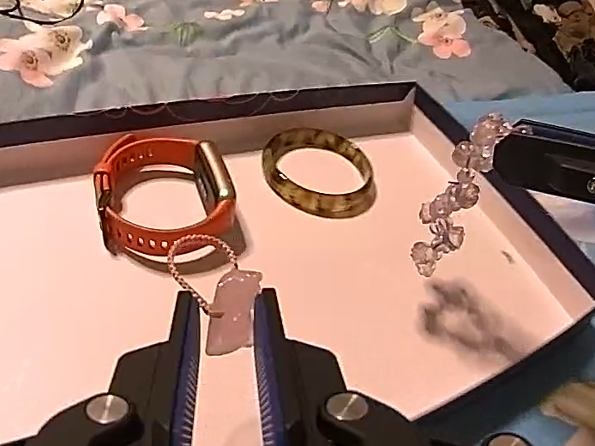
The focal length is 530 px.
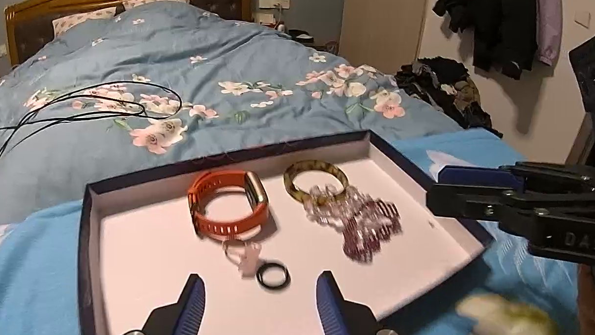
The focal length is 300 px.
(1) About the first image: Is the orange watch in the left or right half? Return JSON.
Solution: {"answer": "left"}
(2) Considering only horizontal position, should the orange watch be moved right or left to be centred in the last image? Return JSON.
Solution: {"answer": "right"}
